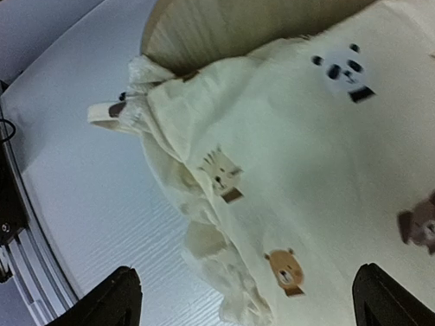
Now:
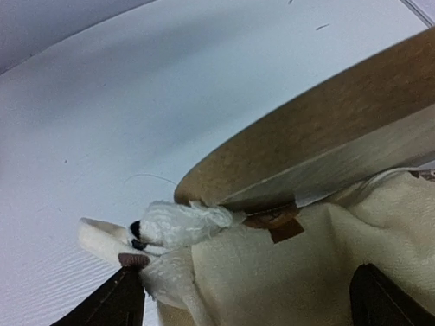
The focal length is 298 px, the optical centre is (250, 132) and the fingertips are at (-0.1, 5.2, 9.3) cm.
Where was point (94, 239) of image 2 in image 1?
[96, 108]
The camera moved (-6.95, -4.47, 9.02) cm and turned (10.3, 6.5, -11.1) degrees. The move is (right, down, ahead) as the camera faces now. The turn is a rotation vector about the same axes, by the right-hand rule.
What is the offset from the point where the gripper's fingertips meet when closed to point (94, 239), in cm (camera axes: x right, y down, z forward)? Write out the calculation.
In image 1: (96, 108)
Lens distortion: too large to triangulate
Depth by eye: about 10.0 cm
Right of the camera: about -6.0 cm
Down from the camera: about 4.2 cm
Offset = (right, down, depth) - fingertips = (-6.0, 4.2, 10.0) - (-0.1, 5.2, 9.3) = (-5.9, -1.0, 0.7) cm
If I closed now, would that point be between the fingertips? no
